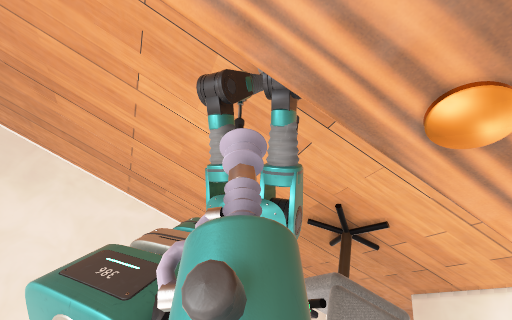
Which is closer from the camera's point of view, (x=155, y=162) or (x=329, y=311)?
(x=329, y=311)

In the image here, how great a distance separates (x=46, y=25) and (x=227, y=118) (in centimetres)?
137.3

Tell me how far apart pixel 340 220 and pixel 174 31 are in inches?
57.62

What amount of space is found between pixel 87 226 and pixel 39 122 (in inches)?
41.80

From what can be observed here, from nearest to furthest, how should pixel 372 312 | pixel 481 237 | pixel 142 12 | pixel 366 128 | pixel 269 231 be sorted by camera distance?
pixel 269 231
pixel 366 128
pixel 142 12
pixel 372 312
pixel 481 237

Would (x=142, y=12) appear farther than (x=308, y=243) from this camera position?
No

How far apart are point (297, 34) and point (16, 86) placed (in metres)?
2.53

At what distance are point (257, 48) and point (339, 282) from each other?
1.25 metres

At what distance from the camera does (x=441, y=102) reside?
0.658 feet

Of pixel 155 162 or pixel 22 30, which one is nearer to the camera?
pixel 22 30

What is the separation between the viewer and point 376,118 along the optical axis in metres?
0.24

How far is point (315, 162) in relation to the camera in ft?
4.48

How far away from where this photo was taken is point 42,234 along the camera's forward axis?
218.2 cm

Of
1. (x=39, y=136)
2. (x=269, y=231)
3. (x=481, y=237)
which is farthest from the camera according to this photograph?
(x=39, y=136)

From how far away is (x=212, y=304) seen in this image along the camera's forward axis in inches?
1.76

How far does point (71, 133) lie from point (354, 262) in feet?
8.91

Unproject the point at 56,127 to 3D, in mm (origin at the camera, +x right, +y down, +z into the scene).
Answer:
(-1761, -287, 2089)

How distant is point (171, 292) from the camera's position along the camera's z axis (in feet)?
0.24

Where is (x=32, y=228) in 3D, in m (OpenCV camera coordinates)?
(-2.051, 0.629, 2.173)

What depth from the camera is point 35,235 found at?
2.16m

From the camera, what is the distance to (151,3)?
1020mm

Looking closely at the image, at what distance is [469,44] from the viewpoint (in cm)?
17.4

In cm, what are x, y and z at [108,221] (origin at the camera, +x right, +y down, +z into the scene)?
(-153.6, 64.0, 246.5)
